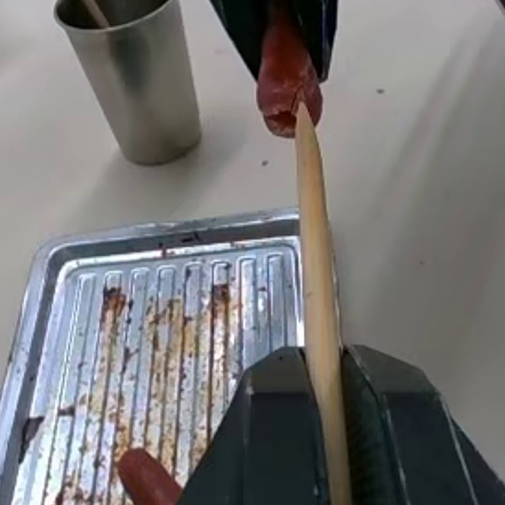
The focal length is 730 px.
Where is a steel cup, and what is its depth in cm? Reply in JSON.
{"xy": [137, 65], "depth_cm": 34.2}
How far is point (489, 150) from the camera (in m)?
0.359
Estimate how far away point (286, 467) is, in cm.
6.7
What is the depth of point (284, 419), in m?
0.073
